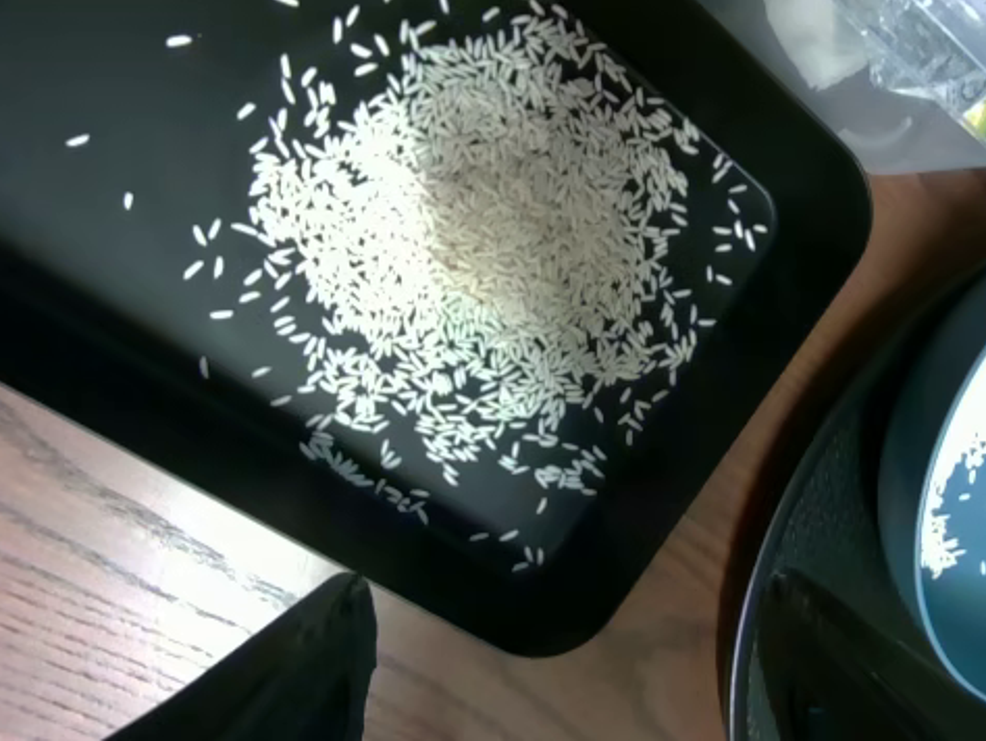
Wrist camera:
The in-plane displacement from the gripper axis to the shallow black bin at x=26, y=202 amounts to 16 cm left and 3 cm up.
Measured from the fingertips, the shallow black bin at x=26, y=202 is 20 cm away.
